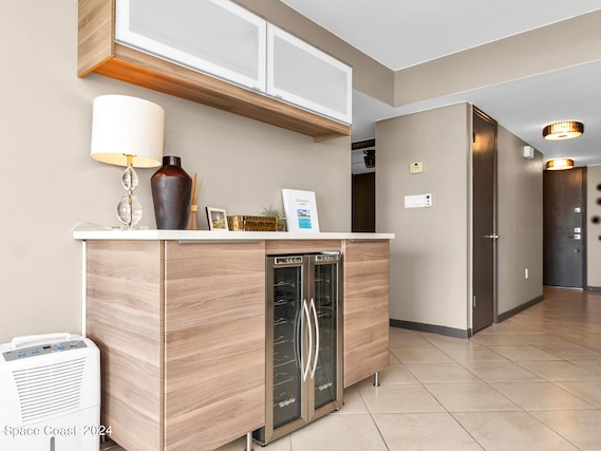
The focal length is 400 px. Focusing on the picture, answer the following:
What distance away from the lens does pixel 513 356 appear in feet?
10.7

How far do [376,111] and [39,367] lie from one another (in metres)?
3.60

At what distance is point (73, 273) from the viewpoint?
5.98 feet

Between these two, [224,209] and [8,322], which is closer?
[8,322]

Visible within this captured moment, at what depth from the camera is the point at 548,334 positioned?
4.01 m

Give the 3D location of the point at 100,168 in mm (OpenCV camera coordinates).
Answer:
(-960, -274, 1900)

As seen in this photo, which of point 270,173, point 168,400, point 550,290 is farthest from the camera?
point 550,290

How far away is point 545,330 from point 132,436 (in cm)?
421

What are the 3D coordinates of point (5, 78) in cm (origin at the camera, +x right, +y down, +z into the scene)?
(-123, -61, 164)

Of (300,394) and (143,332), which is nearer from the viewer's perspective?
(143,332)

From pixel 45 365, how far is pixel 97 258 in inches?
19.1

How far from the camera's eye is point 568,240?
24.1 feet

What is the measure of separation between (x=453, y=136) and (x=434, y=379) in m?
2.32

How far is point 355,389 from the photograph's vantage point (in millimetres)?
2546

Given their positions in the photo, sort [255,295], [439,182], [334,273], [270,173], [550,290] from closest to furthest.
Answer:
[255,295]
[334,273]
[270,173]
[439,182]
[550,290]

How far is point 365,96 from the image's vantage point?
11.8 feet

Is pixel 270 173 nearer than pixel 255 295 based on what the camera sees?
No

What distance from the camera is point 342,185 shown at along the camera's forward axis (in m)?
3.34

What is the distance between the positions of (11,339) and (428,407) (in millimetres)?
2123

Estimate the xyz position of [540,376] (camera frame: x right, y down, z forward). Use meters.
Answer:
(1.69, 1.06, 2.79)

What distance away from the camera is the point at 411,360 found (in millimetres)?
3140

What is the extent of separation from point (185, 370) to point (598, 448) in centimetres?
191

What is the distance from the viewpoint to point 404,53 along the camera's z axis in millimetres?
3519
